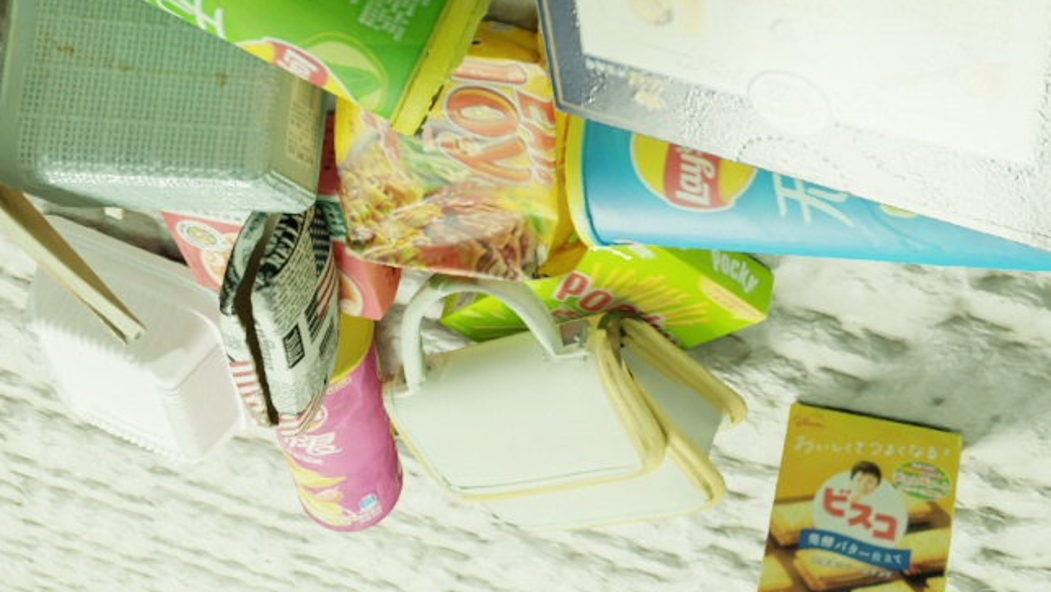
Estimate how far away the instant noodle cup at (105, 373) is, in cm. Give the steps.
Edges: (27, 315), (240, 403)
True size across the line of sight ≈ 13.6 cm
Size in pixels = √((240 - 27)² + (403 - 315)²) = 230 px
Focal length ≈ 1500 px
Depth = focal length · true size / size in pixels = 1500 · 13.6 / 230 = 88.7 cm
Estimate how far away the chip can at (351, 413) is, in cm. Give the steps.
Edges: (341, 316), (380, 521)
True size across the line of sight ≈ 12.1 cm
Size in pixels = √((380 - 341)² + (521 - 316)²) = 209 px
Depth = focal length · true size / size in pixels = 1500 · 12.1 / 209 = 86.8 cm
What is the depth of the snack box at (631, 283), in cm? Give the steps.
Edges: (450, 300), (769, 309)
True size across the line of sight ≈ 15.4 cm
Size in pixels = √((769 - 450)² + (309 - 300)²) = 319 px
Depth = focal length · true size / size in pixels = 1500 · 15.4 / 319 = 72.4 cm
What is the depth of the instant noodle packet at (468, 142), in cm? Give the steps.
Edges: (487, 20), (489, 278)
True size across the line of sight ≈ 10.5 cm
Size in pixels = √((489 - 487)² + (278 - 20)²) = 258 px
Depth = focal length · true size / size in pixels = 1500 · 10.5 / 258 = 61.0 cm
